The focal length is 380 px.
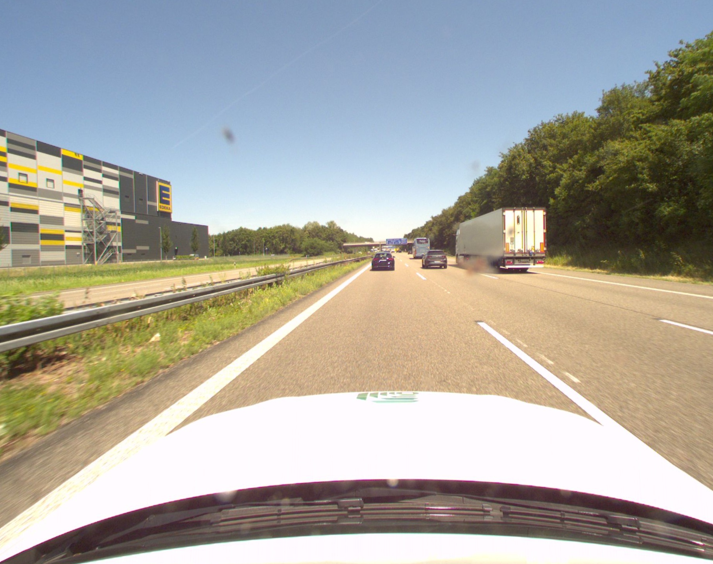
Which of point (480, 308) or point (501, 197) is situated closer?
point (480, 308)

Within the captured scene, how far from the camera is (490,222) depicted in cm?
2473

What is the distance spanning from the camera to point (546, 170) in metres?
40.3

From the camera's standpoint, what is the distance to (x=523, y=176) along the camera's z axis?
43.6m

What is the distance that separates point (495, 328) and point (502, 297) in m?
5.01

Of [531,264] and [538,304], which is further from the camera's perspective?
[531,264]

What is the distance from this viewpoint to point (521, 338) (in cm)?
643

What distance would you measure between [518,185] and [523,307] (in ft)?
131

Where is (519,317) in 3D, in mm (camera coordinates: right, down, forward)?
(3632, 791, 8409)

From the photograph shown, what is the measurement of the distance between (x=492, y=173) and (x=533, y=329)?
61173 millimetres

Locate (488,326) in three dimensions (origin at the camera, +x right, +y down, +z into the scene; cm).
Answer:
(260, 86, 747)

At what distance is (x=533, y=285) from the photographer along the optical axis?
1513 cm

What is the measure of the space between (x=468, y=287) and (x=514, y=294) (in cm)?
278

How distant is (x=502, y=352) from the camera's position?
5.77m

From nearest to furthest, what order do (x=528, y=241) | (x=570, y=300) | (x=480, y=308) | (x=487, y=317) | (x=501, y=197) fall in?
(x=487, y=317) < (x=480, y=308) < (x=570, y=300) < (x=528, y=241) < (x=501, y=197)

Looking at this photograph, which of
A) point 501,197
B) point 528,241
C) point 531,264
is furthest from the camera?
point 501,197

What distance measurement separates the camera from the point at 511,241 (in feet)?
77.8

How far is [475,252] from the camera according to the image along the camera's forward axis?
96.5ft

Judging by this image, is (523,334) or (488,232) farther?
(488,232)

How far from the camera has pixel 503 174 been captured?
186ft

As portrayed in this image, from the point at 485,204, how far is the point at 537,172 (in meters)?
19.0

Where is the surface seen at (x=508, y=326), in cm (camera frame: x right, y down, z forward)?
(296, 87, 739)

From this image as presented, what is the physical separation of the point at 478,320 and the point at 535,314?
5.28 ft
